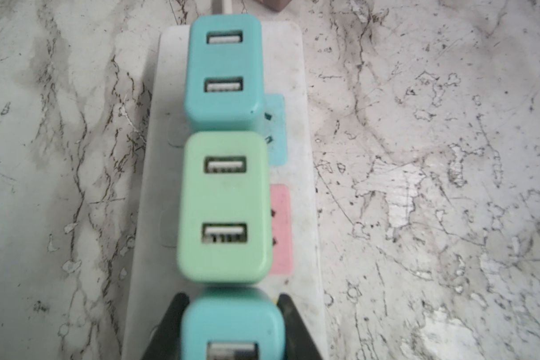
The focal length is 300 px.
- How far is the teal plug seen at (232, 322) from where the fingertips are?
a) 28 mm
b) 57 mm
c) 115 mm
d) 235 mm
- a)
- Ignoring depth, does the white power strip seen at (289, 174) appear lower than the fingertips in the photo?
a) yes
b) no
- b)
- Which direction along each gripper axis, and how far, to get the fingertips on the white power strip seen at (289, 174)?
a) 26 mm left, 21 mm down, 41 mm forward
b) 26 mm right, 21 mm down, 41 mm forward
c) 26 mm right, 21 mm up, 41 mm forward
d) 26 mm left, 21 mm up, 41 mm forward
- c)
